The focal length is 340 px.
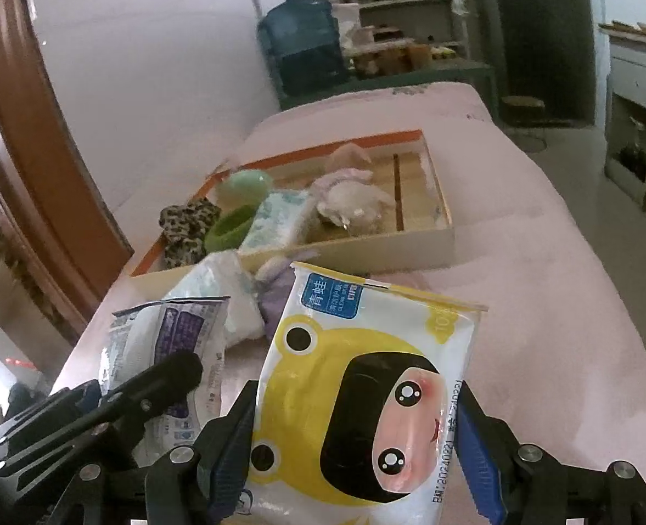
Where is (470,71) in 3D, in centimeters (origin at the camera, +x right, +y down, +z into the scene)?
(50.9, -71.8, 101.1)

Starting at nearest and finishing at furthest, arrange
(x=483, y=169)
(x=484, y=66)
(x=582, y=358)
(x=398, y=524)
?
1. (x=398, y=524)
2. (x=582, y=358)
3. (x=483, y=169)
4. (x=484, y=66)

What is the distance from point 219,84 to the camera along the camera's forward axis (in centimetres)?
74.6

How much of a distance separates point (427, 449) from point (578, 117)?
2.66m

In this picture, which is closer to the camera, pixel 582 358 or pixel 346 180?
pixel 582 358

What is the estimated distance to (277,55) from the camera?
113.3 centimetres

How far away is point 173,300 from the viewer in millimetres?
155

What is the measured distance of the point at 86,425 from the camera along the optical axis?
8.6 cm

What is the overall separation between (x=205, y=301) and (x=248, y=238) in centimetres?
14.4

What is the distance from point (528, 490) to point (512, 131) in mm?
2278

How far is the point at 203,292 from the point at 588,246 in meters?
0.29

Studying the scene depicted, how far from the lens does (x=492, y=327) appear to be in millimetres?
184

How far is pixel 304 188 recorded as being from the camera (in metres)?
0.41

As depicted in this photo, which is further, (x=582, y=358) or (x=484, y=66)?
(x=484, y=66)

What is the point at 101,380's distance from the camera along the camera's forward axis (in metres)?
0.13

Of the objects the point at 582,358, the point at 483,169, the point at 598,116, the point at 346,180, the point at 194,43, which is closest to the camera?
the point at 582,358

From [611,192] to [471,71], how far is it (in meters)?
0.84

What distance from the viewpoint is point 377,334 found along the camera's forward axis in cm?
11.6

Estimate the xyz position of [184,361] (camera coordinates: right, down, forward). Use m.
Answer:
(-0.063, 0.042, 0.138)

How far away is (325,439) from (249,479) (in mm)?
29

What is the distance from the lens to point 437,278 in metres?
0.23

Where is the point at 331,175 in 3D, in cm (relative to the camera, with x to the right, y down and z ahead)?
(0.7, -8.4, 31.7)

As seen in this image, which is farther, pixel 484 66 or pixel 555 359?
pixel 484 66
